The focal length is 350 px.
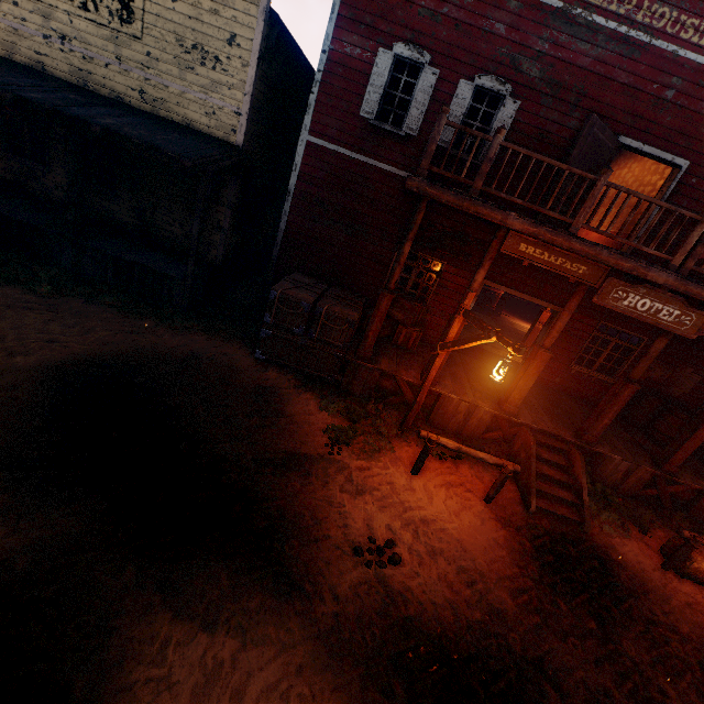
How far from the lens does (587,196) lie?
19.8 ft

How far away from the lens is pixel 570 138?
8.30 m

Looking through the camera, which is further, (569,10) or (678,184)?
(678,184)

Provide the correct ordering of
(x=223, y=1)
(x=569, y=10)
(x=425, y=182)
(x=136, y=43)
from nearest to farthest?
(x=425, y=182)
(x=569, y=10)
(x=223, y=1)
(x=136, y=43)

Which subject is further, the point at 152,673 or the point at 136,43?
the point at 136,43

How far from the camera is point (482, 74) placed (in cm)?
801

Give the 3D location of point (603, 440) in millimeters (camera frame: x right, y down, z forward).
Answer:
(6136, 2162, 8594)

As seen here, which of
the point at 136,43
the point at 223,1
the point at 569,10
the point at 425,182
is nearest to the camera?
the point at 425,182

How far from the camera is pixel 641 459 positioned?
8398 mm

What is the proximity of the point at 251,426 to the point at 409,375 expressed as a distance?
3729 mm

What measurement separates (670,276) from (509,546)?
5.50 m

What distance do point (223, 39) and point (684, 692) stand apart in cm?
1460

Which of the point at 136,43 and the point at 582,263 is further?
the point at 136,43

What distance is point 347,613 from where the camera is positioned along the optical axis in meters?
4.18

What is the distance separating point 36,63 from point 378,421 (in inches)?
495

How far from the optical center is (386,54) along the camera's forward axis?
319 inches

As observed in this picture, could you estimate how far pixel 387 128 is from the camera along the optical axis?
8578 millimetres

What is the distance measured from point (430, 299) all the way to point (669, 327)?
5261 millimetres

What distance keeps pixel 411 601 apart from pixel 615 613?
3.52m

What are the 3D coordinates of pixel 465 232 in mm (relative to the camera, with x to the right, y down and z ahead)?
(3037, -3184, 9391)

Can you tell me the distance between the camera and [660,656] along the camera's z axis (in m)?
5.08

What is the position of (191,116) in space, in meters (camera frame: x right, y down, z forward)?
(-4.12, -6.08, 9.07)

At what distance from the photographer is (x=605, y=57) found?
25.2 feet
